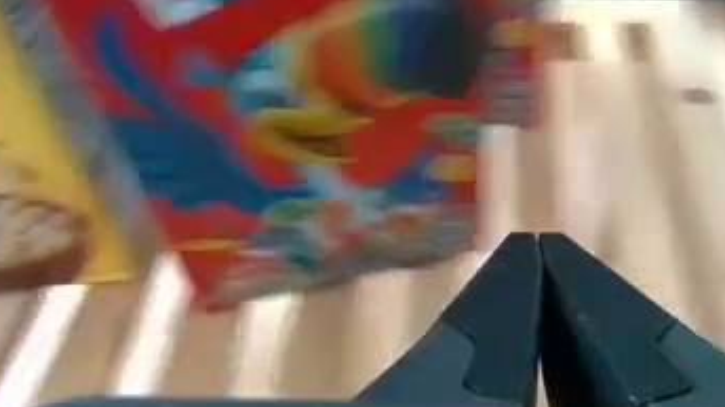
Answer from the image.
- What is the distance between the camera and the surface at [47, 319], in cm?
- It's roughly 18.0 centimeters from the lens.
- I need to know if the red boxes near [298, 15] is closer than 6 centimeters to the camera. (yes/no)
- no
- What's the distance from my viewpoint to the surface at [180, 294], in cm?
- Approximately 17.9 centimeters.
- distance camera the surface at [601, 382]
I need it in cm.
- I'd say 6.8 centimeters.
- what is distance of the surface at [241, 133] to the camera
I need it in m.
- 0.132 meters, roughly.
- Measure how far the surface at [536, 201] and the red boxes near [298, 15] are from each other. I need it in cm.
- It comes to 9.5 centimeters.
